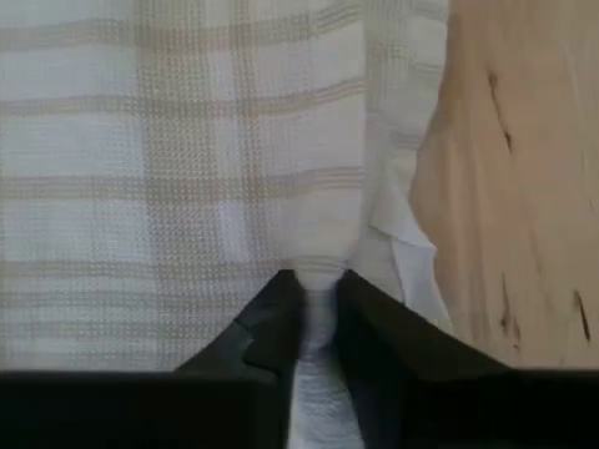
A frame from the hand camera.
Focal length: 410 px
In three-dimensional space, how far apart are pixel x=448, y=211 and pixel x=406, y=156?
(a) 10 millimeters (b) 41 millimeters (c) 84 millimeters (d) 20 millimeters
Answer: d
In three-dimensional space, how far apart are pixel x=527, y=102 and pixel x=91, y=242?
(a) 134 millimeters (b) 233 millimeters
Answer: a
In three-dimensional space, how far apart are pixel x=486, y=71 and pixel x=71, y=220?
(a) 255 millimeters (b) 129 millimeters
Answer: b
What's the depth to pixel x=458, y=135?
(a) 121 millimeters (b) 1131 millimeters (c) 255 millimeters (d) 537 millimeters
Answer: a
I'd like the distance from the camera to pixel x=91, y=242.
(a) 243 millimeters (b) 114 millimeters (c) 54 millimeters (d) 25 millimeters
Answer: b
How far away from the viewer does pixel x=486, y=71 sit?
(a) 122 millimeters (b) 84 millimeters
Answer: a
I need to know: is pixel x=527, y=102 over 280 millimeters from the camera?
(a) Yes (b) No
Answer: b
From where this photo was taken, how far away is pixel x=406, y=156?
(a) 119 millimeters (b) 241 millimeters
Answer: a
